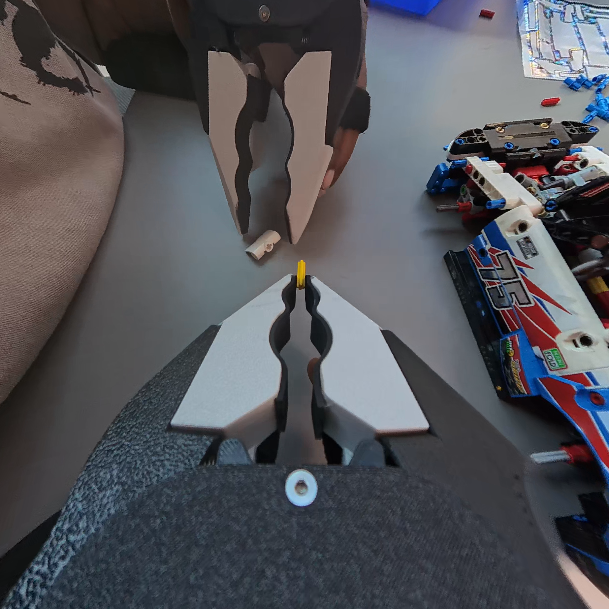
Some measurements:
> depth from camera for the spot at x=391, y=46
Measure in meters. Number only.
0.294
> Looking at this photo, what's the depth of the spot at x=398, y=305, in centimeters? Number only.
17.7
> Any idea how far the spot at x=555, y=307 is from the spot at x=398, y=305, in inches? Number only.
3.0
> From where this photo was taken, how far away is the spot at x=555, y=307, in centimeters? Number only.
13.0
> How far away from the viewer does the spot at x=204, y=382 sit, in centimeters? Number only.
7.5
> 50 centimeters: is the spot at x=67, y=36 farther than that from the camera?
No
